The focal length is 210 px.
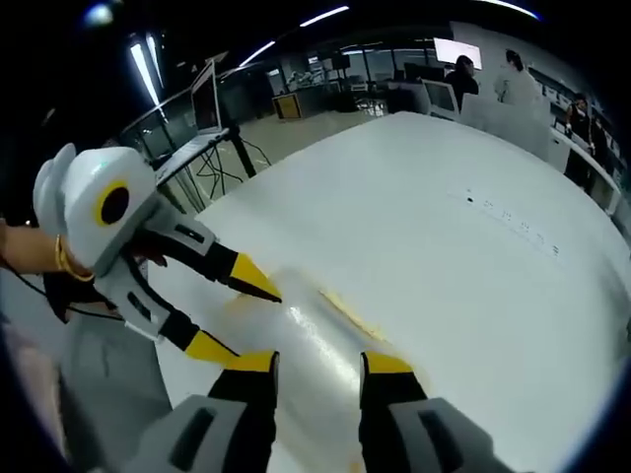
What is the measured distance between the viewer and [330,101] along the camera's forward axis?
3780 millimetres

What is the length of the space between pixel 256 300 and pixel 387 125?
737 mm

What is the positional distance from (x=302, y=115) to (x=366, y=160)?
4105 mm

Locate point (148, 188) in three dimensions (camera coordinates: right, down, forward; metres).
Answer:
(-0.115, -0.043, 0.103)

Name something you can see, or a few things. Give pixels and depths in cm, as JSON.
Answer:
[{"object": "container", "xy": [317, 330], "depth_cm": 22.3}, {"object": "yellow latch", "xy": [350, 313], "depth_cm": 22.7}]

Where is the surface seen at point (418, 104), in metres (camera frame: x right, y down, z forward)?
(1.748, -2.513, 2.574)

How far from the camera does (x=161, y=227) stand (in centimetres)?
12.7

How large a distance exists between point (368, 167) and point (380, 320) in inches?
13.99

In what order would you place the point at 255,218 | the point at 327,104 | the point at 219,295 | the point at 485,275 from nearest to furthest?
1. the point at 485,275
2. the point at 219,295
3. the point at 255,218
4. the point at 327,104

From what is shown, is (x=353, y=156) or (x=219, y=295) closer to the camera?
(x=219, y=295)

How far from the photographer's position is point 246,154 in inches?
28.61

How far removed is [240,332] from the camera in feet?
0.79

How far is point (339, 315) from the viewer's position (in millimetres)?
229

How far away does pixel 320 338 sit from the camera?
21.6cm

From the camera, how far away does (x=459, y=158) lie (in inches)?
15.85

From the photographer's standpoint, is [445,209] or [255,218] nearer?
[445,209]

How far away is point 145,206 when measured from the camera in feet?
0.36

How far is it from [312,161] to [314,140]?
244.6 centimetres
